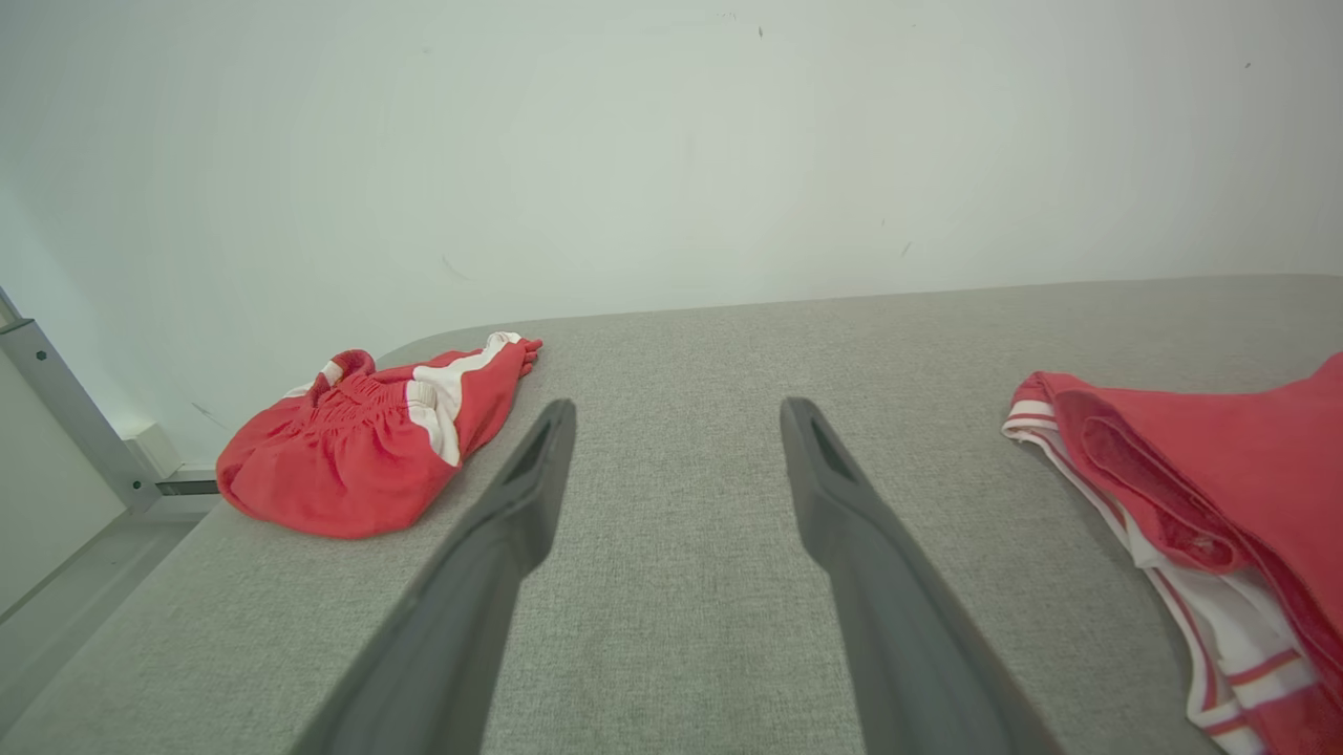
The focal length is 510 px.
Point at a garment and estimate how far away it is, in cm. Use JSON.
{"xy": [338, 465], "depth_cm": 27.7}
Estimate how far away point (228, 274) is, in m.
0.656
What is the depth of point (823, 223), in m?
0.623
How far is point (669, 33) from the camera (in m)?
0.531
